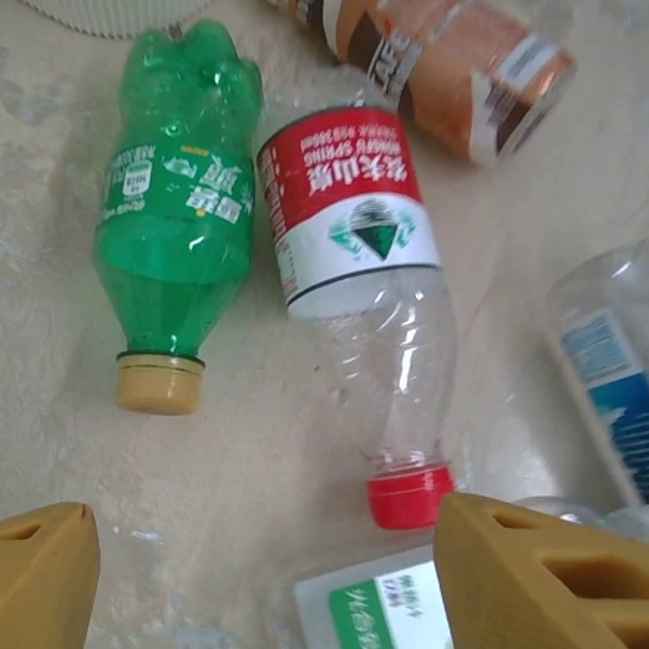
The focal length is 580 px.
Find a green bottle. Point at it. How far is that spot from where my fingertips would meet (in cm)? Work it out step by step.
Where the fingertips would meet: at (261, 521), depth ~ 9.4 cm
Green bottle: at (171, 252), depth ~ 20.3 cm
Forward = object depth - fingertip depth = 20.3 - 9.4 = 10.9 cm
Right of the fingertips ~ -3.1 cm
Down from the fingertips ~ -5.5 cm
Distance = sqrt(forward**2 + right**2 + down**2) = sqrt(10.9**2 + (-3.1)**2 + (-5.5)**2) = 12.6 cm
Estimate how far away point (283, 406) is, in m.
0.244
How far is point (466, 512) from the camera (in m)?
0.081
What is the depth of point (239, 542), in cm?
22.4
